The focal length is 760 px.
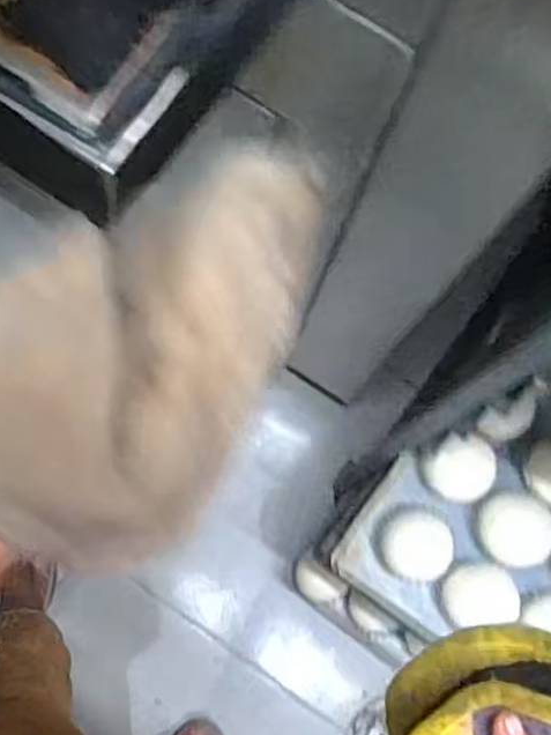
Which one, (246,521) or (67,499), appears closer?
(67,499)

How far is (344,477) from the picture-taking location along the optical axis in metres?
1.318

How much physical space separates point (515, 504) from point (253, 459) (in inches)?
19.13

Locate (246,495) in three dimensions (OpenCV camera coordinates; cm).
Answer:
(-5.5, 23.3, 132.7)

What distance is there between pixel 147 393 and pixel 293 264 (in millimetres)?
91

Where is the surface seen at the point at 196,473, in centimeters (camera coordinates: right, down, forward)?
(-3.8, 5.1, 34.9)

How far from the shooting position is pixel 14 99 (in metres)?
0.452

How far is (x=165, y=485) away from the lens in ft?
1.121

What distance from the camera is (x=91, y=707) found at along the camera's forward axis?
3.879ft

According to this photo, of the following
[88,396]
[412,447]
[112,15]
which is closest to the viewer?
[88,396]

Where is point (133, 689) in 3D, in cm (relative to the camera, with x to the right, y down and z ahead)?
(-24.3, 55.3, 120.9)

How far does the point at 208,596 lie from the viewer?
1271 mm

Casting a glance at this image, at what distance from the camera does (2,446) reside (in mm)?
327

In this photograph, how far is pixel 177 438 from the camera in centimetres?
33.7

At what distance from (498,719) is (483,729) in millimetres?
16

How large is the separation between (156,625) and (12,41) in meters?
1.004

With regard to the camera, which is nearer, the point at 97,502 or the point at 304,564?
the point at 97,502

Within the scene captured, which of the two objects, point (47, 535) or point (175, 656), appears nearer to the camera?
point (47, 535)

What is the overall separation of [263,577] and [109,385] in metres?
1.042

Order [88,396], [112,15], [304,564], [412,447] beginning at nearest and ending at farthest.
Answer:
[88,396]
[112,15]
[412,447]
[304,564]

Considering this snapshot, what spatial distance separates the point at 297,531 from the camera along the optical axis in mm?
1323

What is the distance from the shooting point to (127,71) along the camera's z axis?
1.543ft

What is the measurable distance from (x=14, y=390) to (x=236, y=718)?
1.071 m
